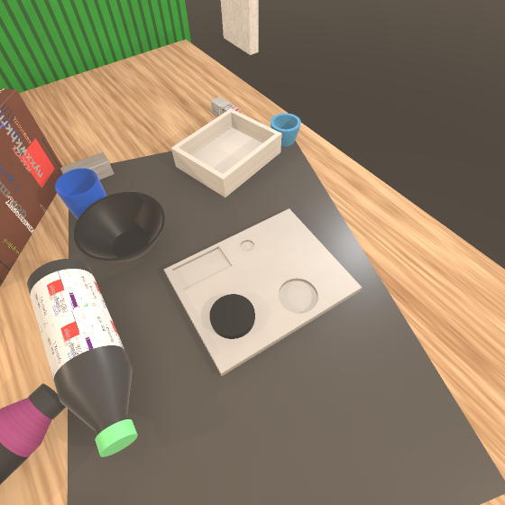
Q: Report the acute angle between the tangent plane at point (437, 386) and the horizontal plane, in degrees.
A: 0°
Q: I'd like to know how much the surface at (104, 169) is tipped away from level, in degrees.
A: 89°
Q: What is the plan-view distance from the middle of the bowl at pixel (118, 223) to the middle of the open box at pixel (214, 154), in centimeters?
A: 20.2 cm
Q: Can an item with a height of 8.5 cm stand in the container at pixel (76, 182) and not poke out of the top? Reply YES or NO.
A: NO
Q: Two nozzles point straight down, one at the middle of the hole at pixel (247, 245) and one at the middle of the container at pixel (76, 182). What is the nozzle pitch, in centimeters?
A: 21.9 cm
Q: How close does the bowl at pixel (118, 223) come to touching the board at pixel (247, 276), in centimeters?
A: 2.8 cm
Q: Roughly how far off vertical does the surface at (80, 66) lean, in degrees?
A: 0°
